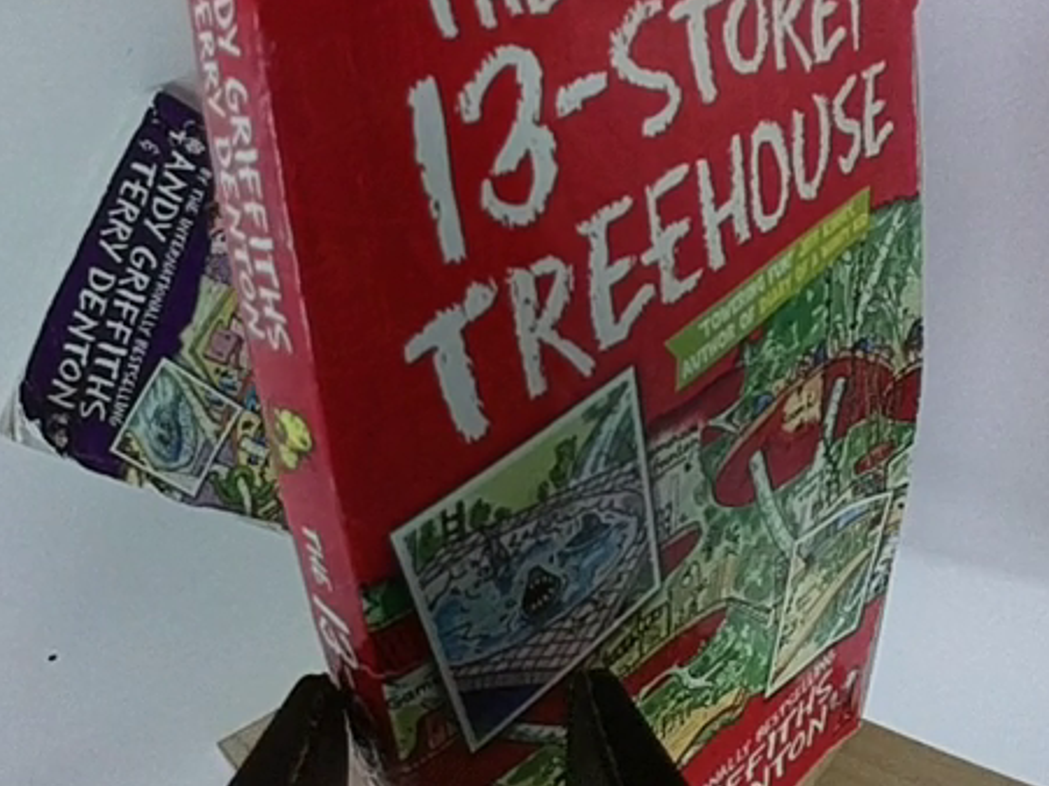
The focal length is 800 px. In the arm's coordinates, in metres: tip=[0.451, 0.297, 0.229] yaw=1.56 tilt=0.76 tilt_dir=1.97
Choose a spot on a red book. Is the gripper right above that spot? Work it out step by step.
Red book: pixel (564, 133)
Going straight down, the gripper lands at: (457, 711)
Gap right in the picture ~ 0.011 m
Gap up in the picture ~ 0.071 m
Picture right, in the arm's axes = (cos(yaw), sin(yaw)) = (cos(1.56), sin(1.56)) = (0.011, 1.000)
Picture up, in the arm's axes = (-sin(yaw), cos(yaw)) = (-1.000, 0.011)
Move = gap right * picture right + gap up * picture up = 0.011 * (0.011, 1.000) + 0.071 * (-1.000, 0.011) = (-0.071, 0.012) m
Goal = tip + move = (0.451, 0.297) + (-0.071, 0.012) = (0.380, 0.309) m
Length of the move = sqrt((-0.071)**2 + 0.012**2) = 0.072 m
Lined up (within 0.02 m)? 0.072 >= 0.02, so no
